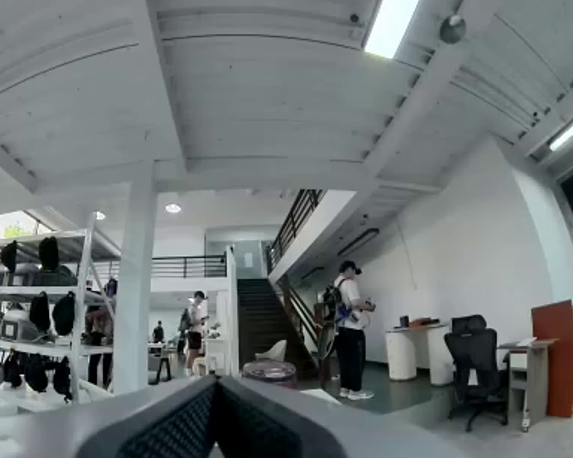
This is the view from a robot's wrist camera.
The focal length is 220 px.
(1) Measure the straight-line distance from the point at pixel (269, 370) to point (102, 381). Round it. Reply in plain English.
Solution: Around 301 cm.
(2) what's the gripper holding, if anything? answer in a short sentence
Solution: it doesn't look like it's holding anything.
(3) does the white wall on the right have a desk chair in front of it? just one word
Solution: yes
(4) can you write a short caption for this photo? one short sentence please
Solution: a wide view of a bright, high-ceilinged workspace with a few people, shelves and a dark staircase.
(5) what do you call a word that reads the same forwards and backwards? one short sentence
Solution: it's called a palindrome, like "level".
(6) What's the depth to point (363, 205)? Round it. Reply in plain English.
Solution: Maybe 362 cm.
